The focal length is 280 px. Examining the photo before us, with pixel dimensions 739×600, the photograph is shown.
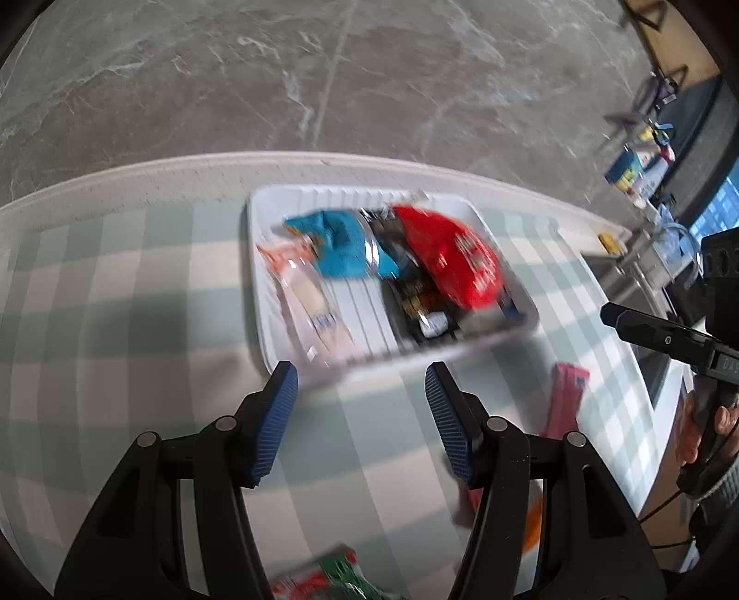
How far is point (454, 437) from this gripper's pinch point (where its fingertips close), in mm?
59

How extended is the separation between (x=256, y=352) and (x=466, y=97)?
0.33 metres

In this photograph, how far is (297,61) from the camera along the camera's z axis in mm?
173

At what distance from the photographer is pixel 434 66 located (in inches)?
8.00

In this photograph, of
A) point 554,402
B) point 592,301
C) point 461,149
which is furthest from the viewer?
point 592,301

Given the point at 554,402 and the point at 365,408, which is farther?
the point at 554,402

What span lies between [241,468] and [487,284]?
19.0cm

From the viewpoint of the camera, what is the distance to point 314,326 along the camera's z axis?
0.680 feet

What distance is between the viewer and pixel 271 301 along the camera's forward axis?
197 mm

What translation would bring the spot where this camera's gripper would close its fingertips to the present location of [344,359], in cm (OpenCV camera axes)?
(-1.2, 1.2, 7.9)

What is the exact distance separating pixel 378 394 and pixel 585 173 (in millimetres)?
570

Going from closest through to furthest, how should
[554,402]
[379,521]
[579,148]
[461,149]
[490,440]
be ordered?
[490,440]
[379,521]
[554,402]
[461,149]
[579,148]

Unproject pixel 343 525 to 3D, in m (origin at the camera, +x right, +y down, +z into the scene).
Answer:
(-0.011, 0.152, 0.145)

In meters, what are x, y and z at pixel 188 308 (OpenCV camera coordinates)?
(-0.137, 0.009, 0.197)

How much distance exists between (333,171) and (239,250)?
0.12 metres

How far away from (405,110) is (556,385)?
1.106 feet

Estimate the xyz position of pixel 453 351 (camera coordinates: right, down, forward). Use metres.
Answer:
(0.073, 0.044, 0.215)

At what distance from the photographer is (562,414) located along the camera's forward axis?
0.725 feet

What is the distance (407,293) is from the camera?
0.24 meters

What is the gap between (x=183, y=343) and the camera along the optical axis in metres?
0.18

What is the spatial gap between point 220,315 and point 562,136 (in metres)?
0.51

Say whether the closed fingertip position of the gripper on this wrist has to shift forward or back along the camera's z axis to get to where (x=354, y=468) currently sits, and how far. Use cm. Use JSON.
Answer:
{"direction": "forward", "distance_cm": 4.0}

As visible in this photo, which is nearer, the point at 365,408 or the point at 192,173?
the point at 365,408

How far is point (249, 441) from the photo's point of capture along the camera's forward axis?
6.9 cm

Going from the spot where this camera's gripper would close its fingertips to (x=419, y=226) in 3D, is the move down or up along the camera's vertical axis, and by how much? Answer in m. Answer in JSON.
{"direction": "up", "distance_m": 0.091}

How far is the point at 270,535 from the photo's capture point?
12.8 cm

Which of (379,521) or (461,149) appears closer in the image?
(379,521)
